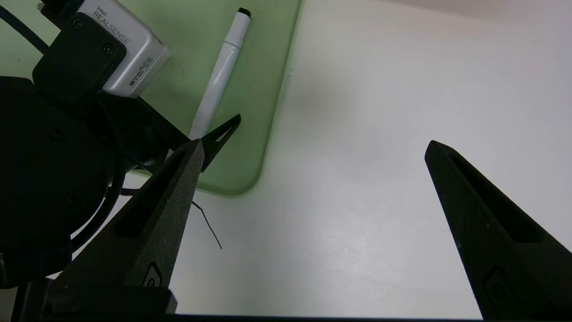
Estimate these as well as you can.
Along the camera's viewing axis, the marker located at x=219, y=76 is 28.5 cm out.
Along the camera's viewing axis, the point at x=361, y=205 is 29.5 cm out.
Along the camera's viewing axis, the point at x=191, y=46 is 29.9 cm out.
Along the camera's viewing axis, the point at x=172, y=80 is 30.2 cm out.
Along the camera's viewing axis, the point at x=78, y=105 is 16.2 cm out.
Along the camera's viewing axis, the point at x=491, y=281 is 7.3 cm out.
